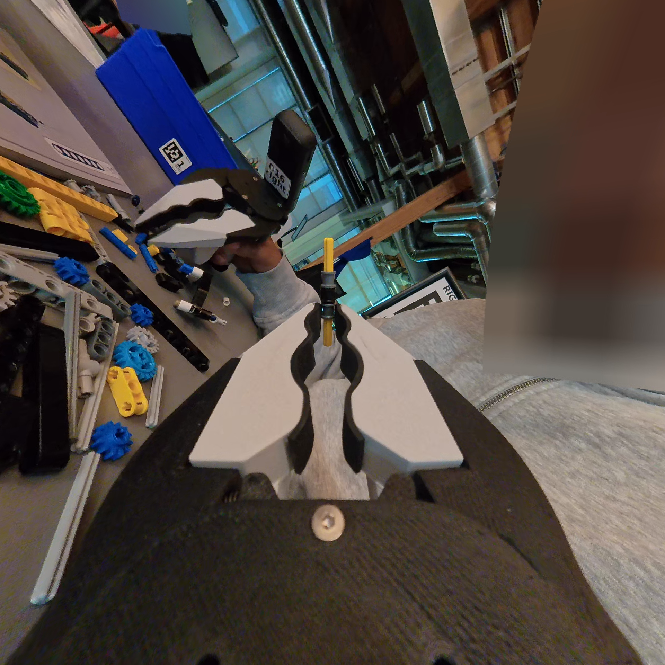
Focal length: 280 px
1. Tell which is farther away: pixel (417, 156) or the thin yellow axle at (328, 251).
pixel (417, 156)
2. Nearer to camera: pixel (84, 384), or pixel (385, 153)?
pixel (84, 384)
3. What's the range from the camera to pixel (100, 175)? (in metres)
0.22
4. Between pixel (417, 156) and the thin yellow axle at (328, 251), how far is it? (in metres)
4.13
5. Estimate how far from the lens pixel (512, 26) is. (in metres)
2.34
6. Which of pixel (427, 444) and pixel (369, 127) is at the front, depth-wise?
pixel (427, 444)
